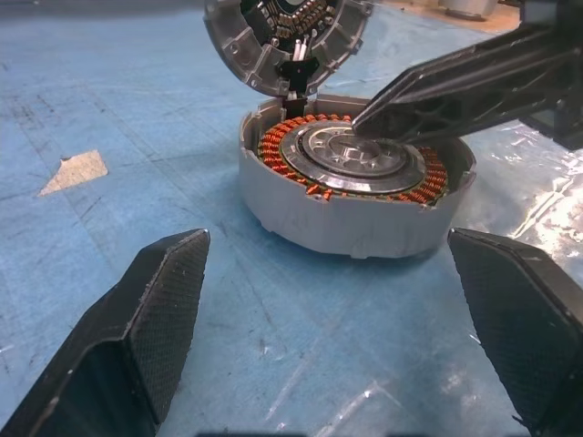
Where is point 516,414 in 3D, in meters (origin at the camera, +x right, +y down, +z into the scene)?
(0.060, 0.052, 0.095)

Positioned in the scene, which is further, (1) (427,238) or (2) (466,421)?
(1) (427,238)

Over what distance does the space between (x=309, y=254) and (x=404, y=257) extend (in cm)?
3.7

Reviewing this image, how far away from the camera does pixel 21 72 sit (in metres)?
0.242

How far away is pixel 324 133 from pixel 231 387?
10.5cm

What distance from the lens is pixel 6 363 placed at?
9.2 centimetres

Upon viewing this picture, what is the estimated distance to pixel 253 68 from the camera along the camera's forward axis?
0.503 ft

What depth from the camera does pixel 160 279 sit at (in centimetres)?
7.2

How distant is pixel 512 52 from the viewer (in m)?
0.122

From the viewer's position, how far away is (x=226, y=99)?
24.1 cm

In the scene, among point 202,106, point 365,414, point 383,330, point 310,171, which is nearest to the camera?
point 365,414

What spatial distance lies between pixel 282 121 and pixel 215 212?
0.184 feet

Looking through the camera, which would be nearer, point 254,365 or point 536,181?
point 254,365

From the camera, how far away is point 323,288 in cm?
12.1

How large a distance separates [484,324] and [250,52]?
0.131 meters

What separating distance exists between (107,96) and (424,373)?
235mm

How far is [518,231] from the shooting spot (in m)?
0.159

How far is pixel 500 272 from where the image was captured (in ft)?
0.253

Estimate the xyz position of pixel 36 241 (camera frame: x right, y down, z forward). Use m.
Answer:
(-0.091, 0.008, 0.126)

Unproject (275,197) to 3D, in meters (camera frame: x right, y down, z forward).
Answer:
(-0.005, -0.008, 0.122)

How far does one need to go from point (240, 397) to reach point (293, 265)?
50 mm

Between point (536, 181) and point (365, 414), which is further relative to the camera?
point (536, 181)

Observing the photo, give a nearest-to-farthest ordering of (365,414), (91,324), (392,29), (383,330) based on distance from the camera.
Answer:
(91,324)
(365,414)
(383,330)
(392,29)
